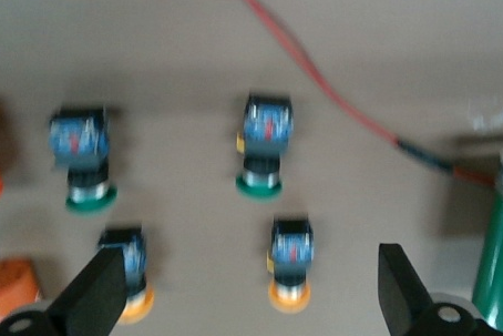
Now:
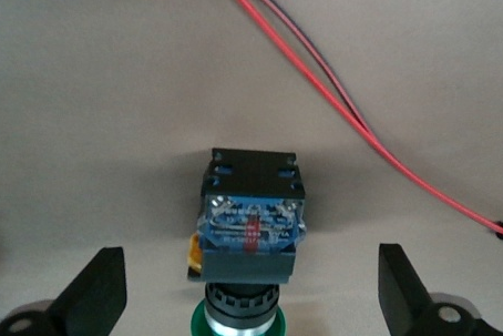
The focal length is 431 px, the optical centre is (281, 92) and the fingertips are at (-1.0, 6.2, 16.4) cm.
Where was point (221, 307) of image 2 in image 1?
[252, 168]
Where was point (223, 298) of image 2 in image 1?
[253, 163]
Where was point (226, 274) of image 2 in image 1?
[255, 150]
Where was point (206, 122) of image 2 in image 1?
[246, 77]
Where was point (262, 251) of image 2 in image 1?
[273, 140]
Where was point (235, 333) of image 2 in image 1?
[259, 181]
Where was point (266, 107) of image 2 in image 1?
[275, 71]
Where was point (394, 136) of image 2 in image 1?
[339, 87]
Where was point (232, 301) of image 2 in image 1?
[257, 164]
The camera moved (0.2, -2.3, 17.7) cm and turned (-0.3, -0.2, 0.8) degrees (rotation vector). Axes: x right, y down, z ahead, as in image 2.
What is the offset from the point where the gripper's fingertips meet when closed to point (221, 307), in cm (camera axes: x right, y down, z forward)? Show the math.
In image 1: (252, 168)
Lens distortion: small
Without the rotation = (252, 168) rotated by (0.3, 0.2, -0.8) degrees = (255, 166)
Shift in y = 166 - 307 = -141 px
Pixels from centre = 166 - 92 = 74 px
Depth = (focal length * move down - pixels from centre * move ahead) / shift = (431 * (-2.3) - 74 * 17.7) / (-141) = (-991.3 - 1309.8) / (-141) = -2301.1 / (-141) = 16.3 cm
Right of the camera = (x - centre x) * depth / focal length = (221 - 281) * 16.3 / 431 = -2.3 cm
Down from the camera = (y - centre y) * depth / focal length = (307 - 92) * 16.3 / 431 = 8.1 cm
From the fingertips = (right, down, depth) - fingertips = (-2.3, 8.1, 16.3) - (-1.0, 6.2, 16.4) = (-1.3, 1.9, -0.1) cm
Between the fingers? no
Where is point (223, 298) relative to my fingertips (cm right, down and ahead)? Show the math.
In image 1: (253, 163)
Lens distortion: small
Without the rotation = (253, 163) rotated by (0.3, 0.2, -0.8) degrees = (256, 161)
Shift in y = 161 - 298 = -137 px
Pixels from centre = 161 - 92 = 69 px
Depth = (focal length * move down - pixels from centre * move ahead) / shift = (431 * (-2.3) - 69 * 17.7) / (-137) = (-991.3 - 1221.3) / (-137) = -2212.6 / (-137) = 16.2 cm
Right of the camera = (x - centre x) * depth / focal length = (223 - 281) * 16.2 / 431 = -2.2 cm
Down from the camera = (y - centre y) * depth / focal length = (298 - 92) * 16.2 / 431 = 7.7 cm
From the fingertips = (right, down, depth) - fingertips = (-2.2, 7.7, 16.2) - (-1.0, 6.2, 16.4) = (-1.2, 1.5, -0.2) cm
Between the fingers? maybe
